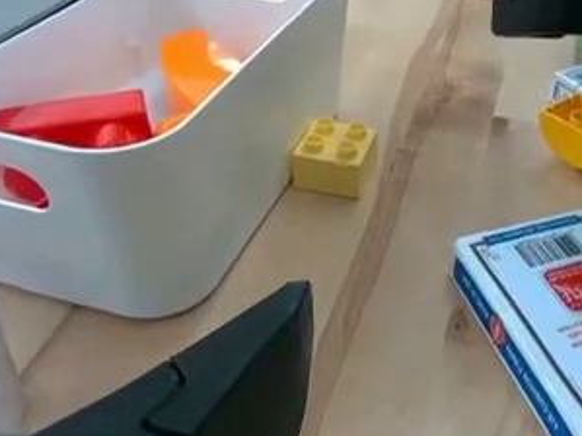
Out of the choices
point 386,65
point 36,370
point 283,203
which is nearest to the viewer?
point 36,370

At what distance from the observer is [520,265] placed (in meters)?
0.226

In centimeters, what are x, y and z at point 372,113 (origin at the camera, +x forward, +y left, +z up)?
(35.0, -4.6, 5.8)

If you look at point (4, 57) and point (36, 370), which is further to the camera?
point (4, 57)

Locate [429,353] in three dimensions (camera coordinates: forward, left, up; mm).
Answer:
(225, -50, -49)

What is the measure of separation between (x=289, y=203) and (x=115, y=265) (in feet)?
0.300

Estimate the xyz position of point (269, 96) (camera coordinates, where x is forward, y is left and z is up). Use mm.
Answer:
(255, 7, 48)

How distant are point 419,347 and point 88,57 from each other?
23.2 centimetres

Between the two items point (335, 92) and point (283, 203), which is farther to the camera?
point (335, 92)

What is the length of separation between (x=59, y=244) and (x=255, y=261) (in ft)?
0.244

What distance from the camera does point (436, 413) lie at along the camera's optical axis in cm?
20.6

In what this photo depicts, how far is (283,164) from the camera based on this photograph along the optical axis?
290 millimetres

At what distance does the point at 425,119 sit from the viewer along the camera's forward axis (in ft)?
1.120

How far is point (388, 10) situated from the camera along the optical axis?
1.491ft

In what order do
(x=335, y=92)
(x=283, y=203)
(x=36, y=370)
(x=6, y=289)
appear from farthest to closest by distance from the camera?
(x=335, y=92) → (x=283, y=203) → (x=6, y=289) → (x=36, y=370)

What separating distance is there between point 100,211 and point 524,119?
0.233 m

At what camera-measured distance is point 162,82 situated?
370mm

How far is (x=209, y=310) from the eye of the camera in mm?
251

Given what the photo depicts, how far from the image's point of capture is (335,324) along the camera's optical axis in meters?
0.239

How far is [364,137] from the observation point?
29.7cm

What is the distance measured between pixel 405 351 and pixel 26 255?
141 millimetres

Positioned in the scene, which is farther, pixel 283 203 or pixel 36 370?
pixel 283 203

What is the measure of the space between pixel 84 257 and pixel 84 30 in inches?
6.29
